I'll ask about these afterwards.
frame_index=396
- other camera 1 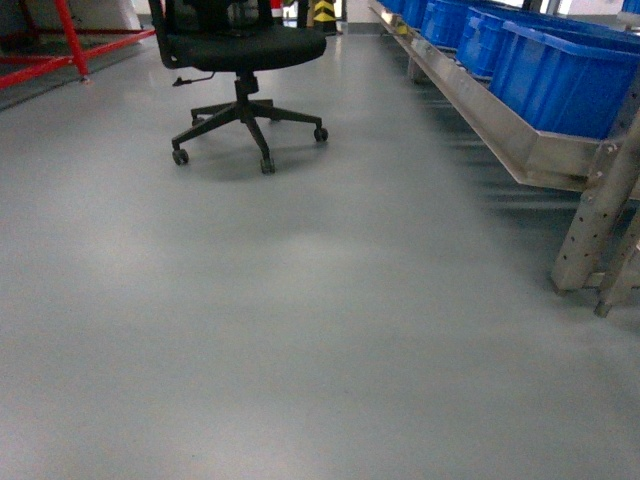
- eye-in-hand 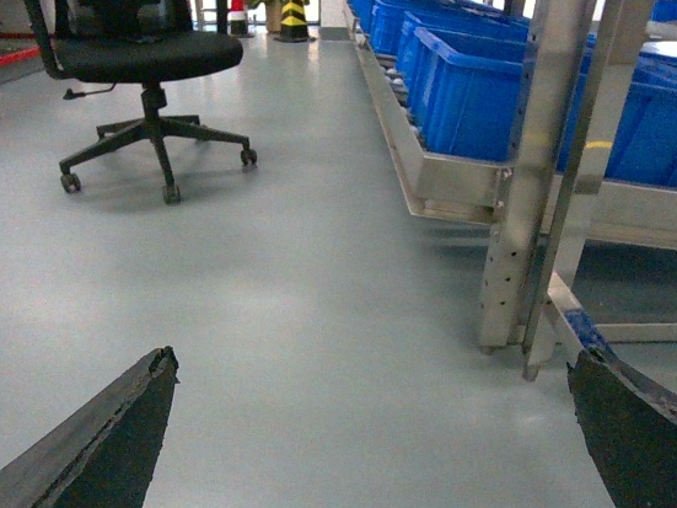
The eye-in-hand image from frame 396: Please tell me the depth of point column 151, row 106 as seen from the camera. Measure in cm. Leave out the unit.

156.9

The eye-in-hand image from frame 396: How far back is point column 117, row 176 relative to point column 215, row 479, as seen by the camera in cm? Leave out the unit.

95.7

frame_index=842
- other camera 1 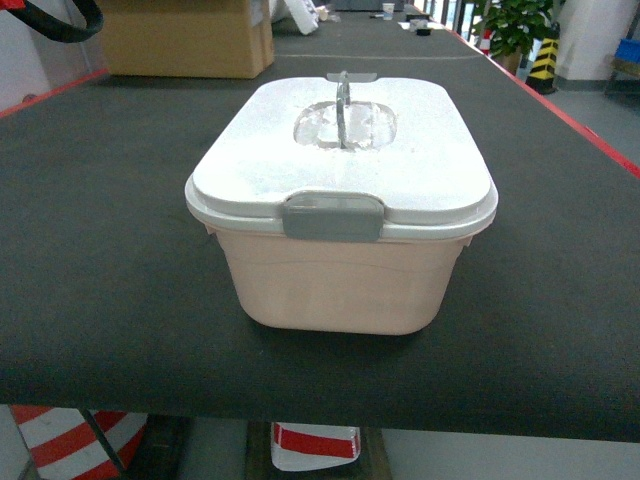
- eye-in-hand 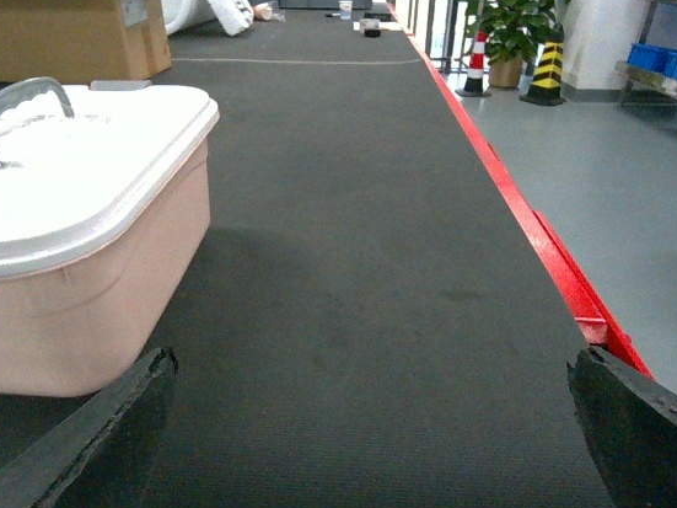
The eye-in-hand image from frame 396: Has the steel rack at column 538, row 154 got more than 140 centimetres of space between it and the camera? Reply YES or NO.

NO

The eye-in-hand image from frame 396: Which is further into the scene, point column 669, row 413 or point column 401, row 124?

point column 401, row 124

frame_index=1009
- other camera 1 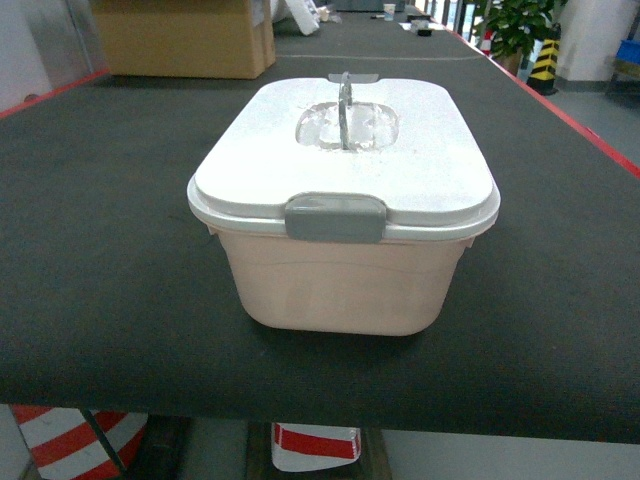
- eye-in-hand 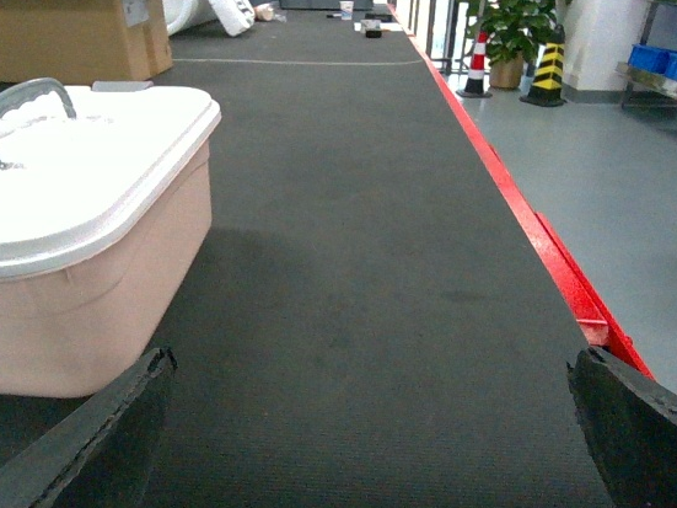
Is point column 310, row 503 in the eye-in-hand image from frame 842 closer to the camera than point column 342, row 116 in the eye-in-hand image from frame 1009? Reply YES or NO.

YES

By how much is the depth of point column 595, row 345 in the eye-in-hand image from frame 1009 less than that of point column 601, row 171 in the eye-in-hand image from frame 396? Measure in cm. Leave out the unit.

24.0

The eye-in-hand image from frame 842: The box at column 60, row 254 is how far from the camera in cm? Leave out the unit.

26.2

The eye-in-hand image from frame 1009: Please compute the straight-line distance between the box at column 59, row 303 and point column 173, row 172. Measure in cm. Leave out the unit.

13.3

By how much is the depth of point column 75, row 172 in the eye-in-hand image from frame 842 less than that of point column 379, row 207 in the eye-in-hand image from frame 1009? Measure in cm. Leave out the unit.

32.4

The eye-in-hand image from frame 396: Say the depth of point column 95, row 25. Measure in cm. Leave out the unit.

157.0

